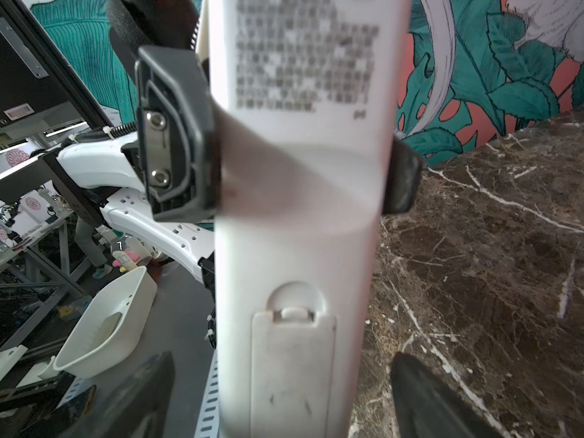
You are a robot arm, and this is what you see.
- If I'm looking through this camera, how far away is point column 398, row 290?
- ~14.6 inches
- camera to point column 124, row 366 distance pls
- ~18.4 inches
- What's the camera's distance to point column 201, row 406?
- ~13.5 inches
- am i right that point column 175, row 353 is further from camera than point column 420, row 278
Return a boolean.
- True
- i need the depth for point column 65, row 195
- ~13.4 inches
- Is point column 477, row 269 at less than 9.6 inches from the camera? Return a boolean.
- False
